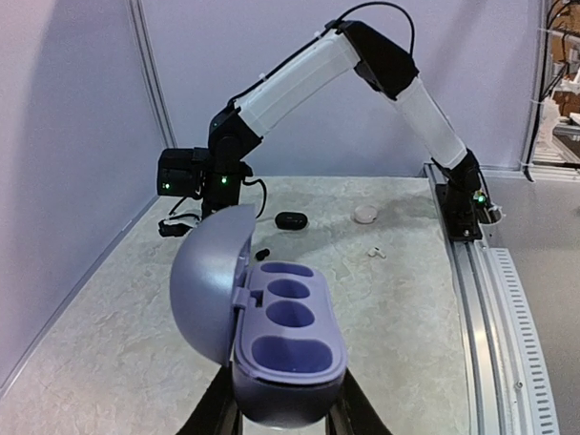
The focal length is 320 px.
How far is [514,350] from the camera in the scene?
14.19 inches

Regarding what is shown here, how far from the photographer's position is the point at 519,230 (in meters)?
0.555

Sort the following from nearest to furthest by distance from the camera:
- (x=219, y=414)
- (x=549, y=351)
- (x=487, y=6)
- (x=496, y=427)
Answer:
(x=219, y=414) < (x=496, y=427) < (x=549, y=351) < (x=487, y=6)

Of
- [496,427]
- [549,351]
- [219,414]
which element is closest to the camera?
[219,414]

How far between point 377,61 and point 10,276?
70.4cm

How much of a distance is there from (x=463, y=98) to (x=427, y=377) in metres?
0.637

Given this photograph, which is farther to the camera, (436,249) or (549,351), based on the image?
(436,249)

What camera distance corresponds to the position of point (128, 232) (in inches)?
28.90

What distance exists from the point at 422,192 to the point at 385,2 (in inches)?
17.48

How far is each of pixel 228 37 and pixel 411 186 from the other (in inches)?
22.84

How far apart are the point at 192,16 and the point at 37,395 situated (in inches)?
35.01

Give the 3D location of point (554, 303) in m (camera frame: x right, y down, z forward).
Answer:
(0.435, 0.145, 0.400)

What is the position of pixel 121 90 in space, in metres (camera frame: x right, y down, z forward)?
(-0.427, -0.322, 0.707)

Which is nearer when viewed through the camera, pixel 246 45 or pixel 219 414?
pixel 219 414

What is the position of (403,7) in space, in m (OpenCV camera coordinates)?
(0.259, -0.468, 0.593)

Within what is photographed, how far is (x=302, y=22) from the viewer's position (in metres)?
0.665

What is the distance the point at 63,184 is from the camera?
561 millimetres

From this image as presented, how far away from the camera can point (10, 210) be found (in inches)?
17.14

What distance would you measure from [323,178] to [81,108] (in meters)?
0.606

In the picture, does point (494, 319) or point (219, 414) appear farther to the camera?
point (494, 319)

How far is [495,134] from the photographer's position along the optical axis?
2.320ft

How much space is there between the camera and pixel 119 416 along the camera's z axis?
35.2 cm

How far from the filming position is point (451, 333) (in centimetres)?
41.0
